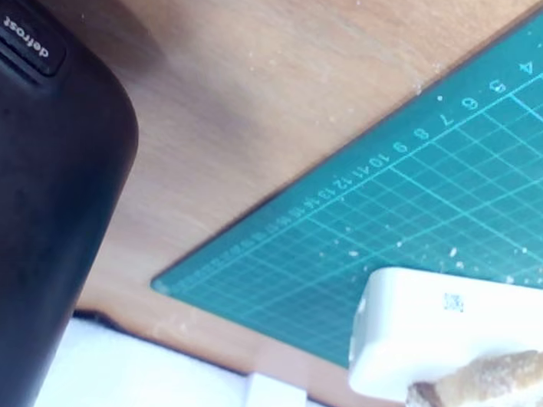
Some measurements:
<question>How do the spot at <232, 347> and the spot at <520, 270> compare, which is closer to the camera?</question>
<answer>the spot at <520, 270></answer>
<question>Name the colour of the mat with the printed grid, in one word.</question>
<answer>Green</answer>
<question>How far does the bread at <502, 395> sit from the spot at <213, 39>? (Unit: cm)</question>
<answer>25 centimeters</answer>
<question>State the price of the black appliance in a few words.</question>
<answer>Can't tell from the photo.</answer>
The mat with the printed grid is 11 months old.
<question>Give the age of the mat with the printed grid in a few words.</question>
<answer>11 months old</answer>
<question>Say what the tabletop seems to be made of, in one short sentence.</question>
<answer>The tabletop seems to be made of wood.</answer>
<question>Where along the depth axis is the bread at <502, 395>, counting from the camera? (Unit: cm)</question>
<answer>32 centimeters</answer>
